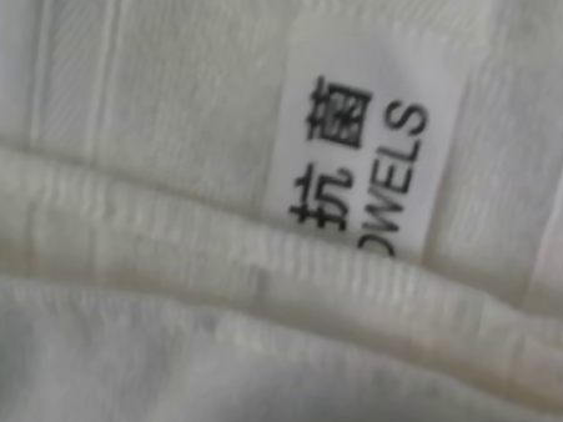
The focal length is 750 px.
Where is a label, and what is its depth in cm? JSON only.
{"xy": [365, 154], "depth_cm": 12.8}
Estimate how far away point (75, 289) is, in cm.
13.4
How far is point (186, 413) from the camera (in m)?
0.14
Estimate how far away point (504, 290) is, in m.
0.13
